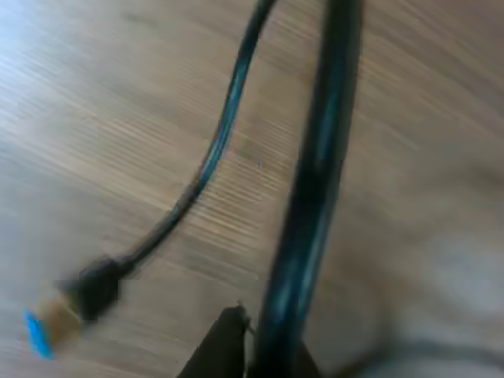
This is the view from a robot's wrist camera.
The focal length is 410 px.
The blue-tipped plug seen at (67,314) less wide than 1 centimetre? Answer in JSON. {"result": false}
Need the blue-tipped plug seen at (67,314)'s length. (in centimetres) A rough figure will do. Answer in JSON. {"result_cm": 6}
